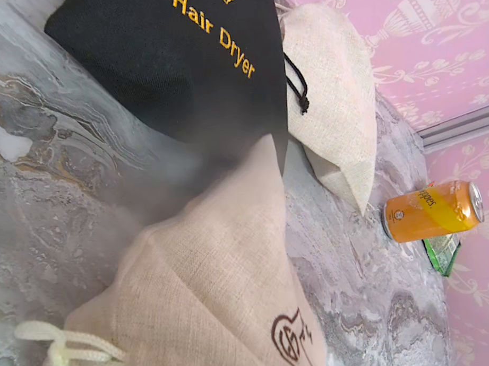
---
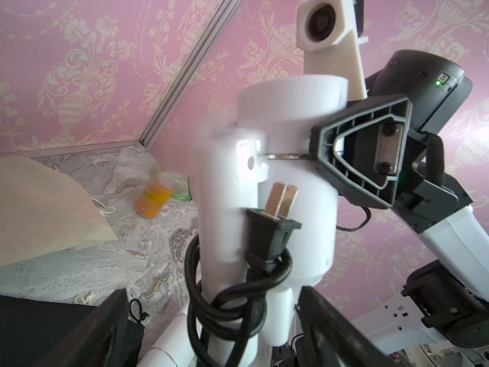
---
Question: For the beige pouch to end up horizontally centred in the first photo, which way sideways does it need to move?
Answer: left

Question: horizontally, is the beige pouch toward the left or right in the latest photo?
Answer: left

